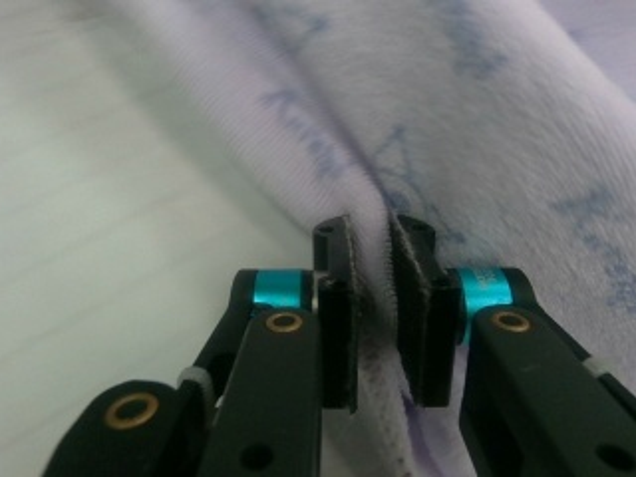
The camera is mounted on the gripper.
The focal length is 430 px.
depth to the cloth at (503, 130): 4 inches.
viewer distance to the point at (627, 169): 4 inches.
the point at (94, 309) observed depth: 5 inches.
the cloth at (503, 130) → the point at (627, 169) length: 1 inch.
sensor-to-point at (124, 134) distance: 5 inches.
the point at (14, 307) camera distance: 4 inches.
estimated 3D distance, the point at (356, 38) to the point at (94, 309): 4 inches.
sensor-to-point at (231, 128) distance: 5 inches.
